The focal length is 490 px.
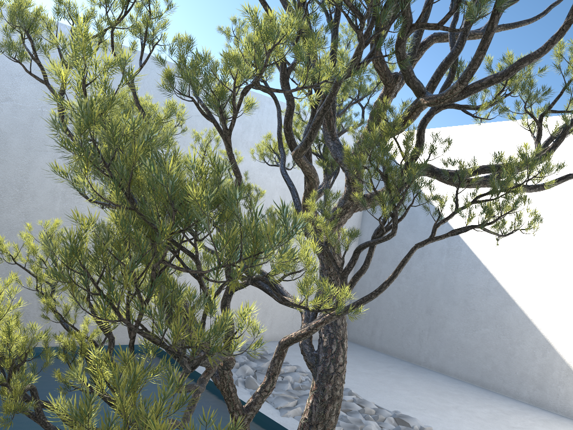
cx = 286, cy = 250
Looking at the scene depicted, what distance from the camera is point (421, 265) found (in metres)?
5.78

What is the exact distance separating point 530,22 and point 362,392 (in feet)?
10.2

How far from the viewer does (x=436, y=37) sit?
6.74 ft

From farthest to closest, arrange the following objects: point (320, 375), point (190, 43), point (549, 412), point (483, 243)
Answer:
point (483, 243) → point (549, 412) → point (320, 375) → point (190, 43)

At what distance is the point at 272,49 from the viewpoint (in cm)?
112

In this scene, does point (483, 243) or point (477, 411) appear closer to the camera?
point (477, 411)

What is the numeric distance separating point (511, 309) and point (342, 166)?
349cm

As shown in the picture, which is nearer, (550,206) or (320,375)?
(320,375)

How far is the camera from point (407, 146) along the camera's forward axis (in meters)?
1.72

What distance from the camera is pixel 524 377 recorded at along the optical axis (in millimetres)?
4745

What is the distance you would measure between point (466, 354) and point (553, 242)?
1.45 m

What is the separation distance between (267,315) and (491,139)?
3.13 meters

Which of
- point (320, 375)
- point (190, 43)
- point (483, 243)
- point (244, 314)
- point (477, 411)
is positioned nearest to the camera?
point (244, 314)

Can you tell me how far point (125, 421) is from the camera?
2.16 feet

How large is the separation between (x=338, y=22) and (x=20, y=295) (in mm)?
3479

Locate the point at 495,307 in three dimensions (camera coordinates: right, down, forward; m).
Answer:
(2.13, 0.58, 5.04)

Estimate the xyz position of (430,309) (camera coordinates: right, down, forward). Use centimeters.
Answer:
(164, 67, 563)

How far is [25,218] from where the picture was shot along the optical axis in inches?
163

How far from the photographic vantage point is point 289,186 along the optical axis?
102 inches

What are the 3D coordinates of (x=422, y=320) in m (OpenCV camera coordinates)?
(1.57, 0.80, 5.70)

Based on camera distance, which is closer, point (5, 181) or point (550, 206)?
point (5, 181)

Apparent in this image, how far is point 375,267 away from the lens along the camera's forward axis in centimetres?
633

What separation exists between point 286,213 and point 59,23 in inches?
171
